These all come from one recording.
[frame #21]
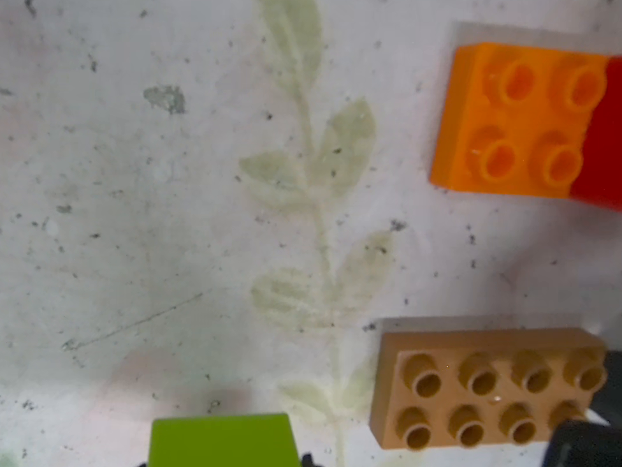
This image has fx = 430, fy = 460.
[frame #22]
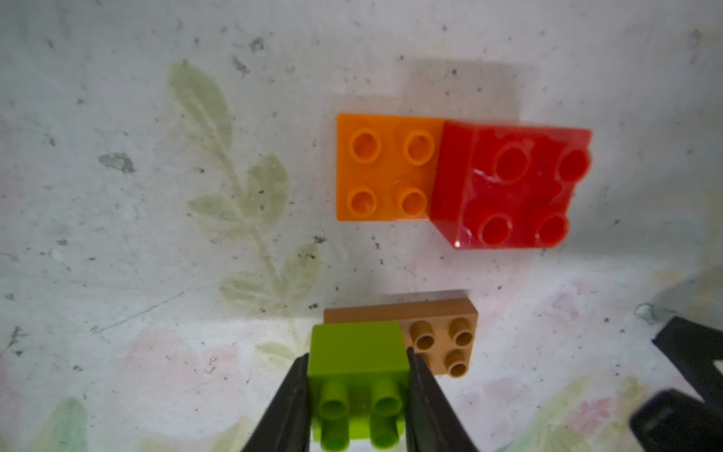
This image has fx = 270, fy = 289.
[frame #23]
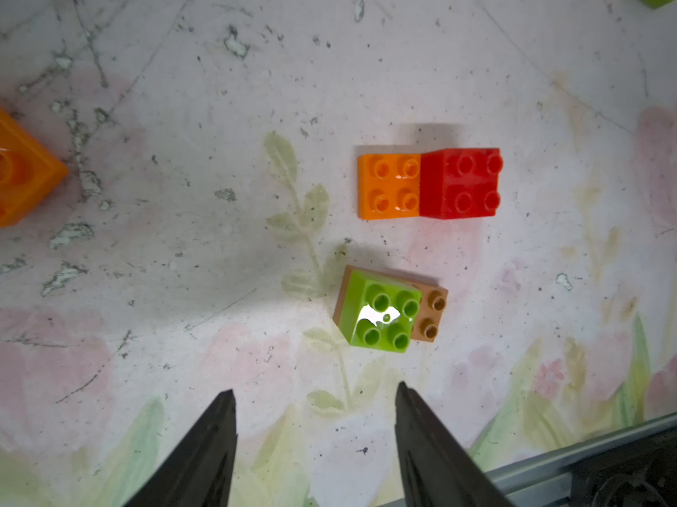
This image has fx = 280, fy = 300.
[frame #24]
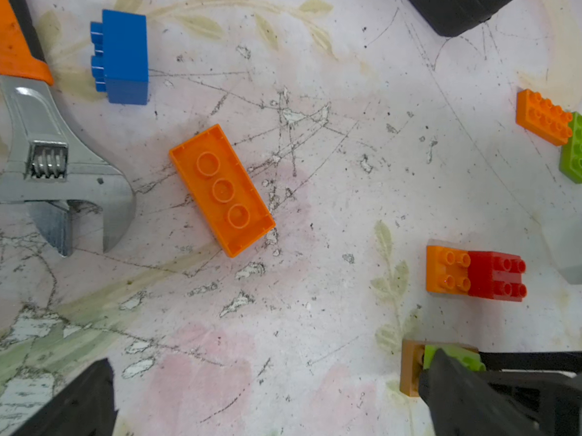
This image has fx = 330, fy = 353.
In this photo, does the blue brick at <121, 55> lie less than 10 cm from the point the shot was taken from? no
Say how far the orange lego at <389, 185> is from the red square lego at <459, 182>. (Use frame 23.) 3 cm
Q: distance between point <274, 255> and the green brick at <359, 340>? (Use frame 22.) 4 cm
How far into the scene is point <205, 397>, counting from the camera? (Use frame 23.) 15 cm
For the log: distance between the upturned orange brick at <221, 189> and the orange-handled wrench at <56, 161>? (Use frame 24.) 8 cm
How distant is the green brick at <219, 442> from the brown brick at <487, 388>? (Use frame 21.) 8 cm
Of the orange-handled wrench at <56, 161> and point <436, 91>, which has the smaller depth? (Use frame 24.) the orange-handled wrench at <56, 161>
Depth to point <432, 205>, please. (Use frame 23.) 15 cm
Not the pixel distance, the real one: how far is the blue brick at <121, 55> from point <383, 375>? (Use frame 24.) 24 cm
